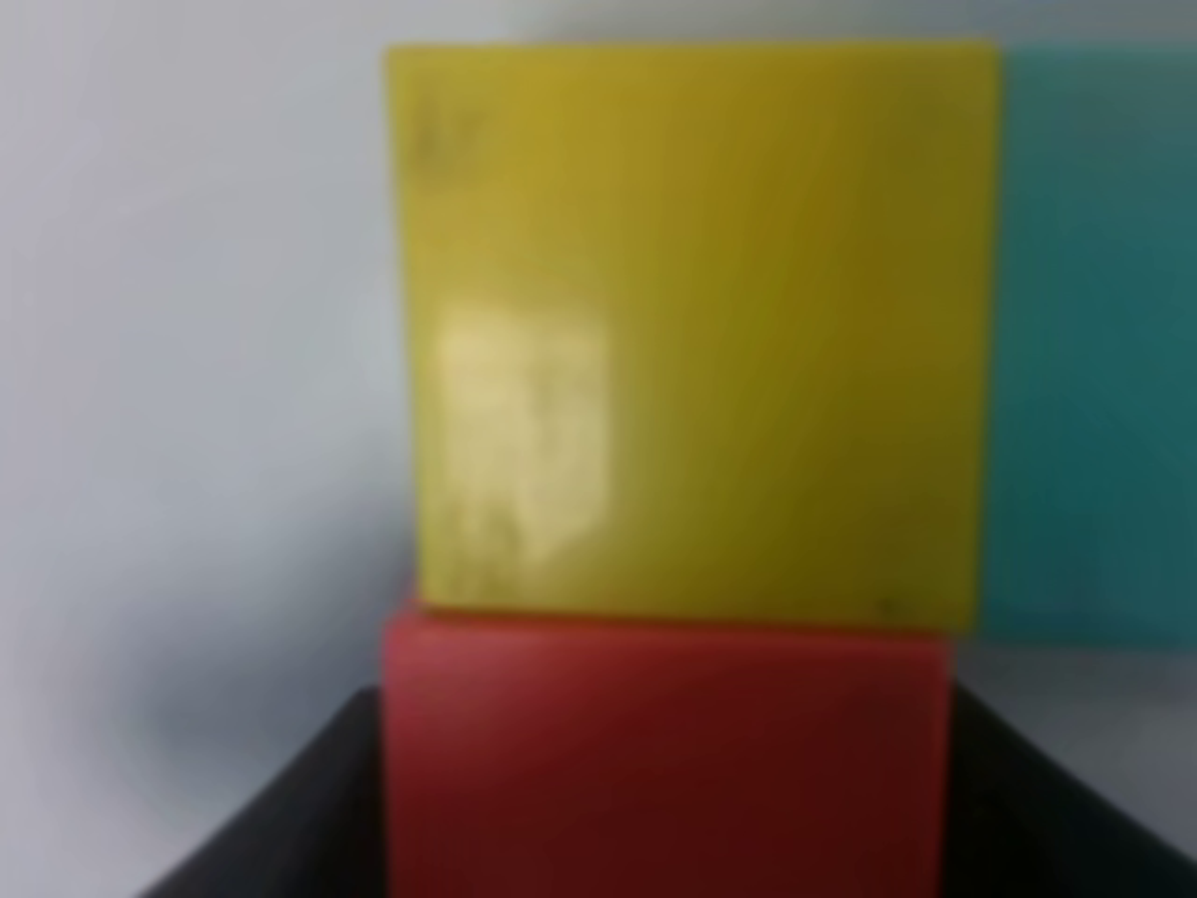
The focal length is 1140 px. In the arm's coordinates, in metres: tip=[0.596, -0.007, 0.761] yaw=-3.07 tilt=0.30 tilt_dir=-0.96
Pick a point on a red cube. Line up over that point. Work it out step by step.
Red cube: pixel (664, 758)
Where the gripper would land: (626, 734)
Error right in the image ≈ 0.006 m
Error up in the image ≈ 0.009 m (as if seen from straight overhead; perspective puts the point's pixel below the landing spot)
Image right, in the arm's axes = (cos(yaw), sin(yaw)) = (cos(-3.07), sin(-3.07)) = (-0.997, -0.072)
Image up, in the arm's axes = (-sin(yaw), cos(yaw)) = (0.072, -0.997)
Move = error right * image right + error up * image up = 0.006 * (-0.997, -0.072) + 0.009 * (0.072, -0.997) = (-0.005, -0.009) m
Goal = tip + move = (0.596, -0.007) + (-0.005, -0.009) = (0.591, -0.016) m
Distance to move = sqrt((-0.005)^2 + (-0.009)^2) = 0.010 m
Lined up already (within 0.02 m)? 0.010 < 0.02, so yes
